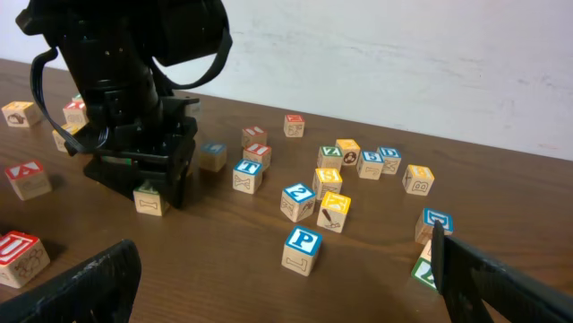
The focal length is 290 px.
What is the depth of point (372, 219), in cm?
35.9
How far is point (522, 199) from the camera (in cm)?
42.4
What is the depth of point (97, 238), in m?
0.29
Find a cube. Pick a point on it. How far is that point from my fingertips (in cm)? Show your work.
Where the fingertips would meet: at (283, 267), depth ≈ 9.5 cm
Cube: at (305, 239), depth ≈ 27.8 cm
Forward = object depth − fingertip depth = 27.8 − 9.5 = 18.3 cm
Right of the fingertips ≈ 2.1 cm
Down from the fingertips ≈ 4.0 cm
Total distance = √(forward² + right² + down²) = √(18.3² + 2.1² + 4.0²) = 18.8 cm
